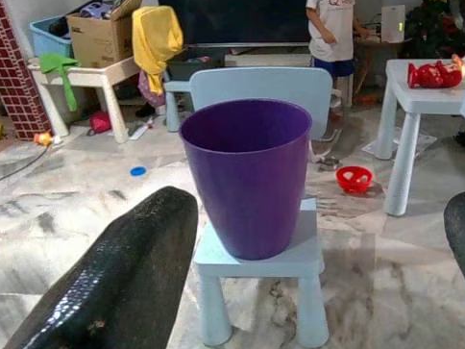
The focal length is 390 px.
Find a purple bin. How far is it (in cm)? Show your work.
Position in the image: (252, 136)
Endpoints: (232, 253), (249, 99)
Size in pixels = sqrt((249 - 232)**2 + (253 - 99)**2) = 155 px
True size ~ 37.5 cm
Distance from the camera = focal length * true size / size in pixels = 390 * 37.5 / 155 = 94.4 cm
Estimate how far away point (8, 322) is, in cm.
118.0
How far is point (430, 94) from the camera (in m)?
1.33
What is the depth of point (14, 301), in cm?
125.3
